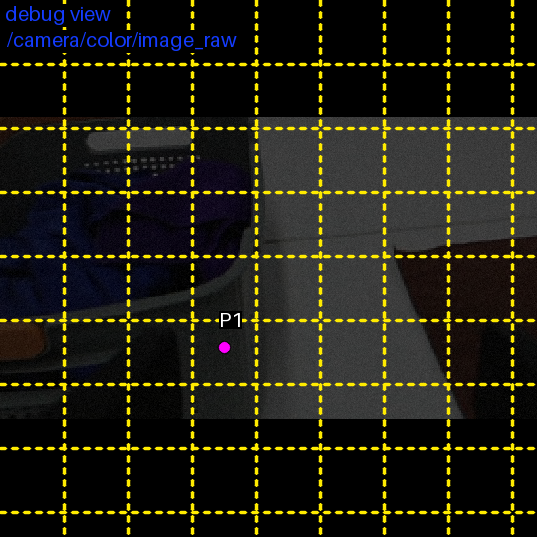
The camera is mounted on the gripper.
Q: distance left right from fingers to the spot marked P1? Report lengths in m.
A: 0.062 to the left
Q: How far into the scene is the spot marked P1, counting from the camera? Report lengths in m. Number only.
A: 0.395
